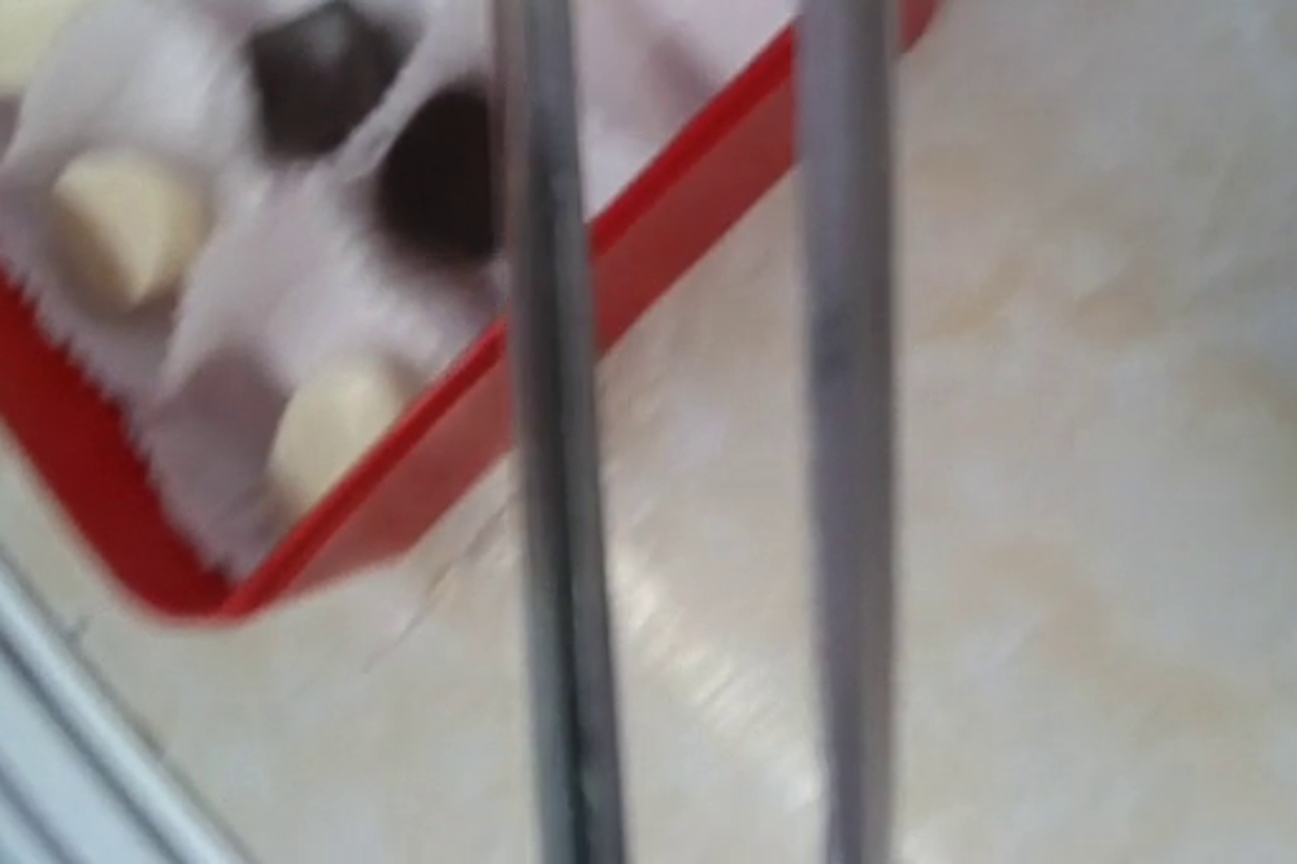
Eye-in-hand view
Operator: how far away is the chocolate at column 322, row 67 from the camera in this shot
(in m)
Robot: 0.237 metres
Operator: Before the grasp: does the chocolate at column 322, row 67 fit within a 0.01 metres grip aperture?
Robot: no
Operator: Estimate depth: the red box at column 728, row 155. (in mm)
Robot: 197 millimetres
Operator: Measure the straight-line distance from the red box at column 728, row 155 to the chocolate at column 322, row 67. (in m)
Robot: 0.087 metres
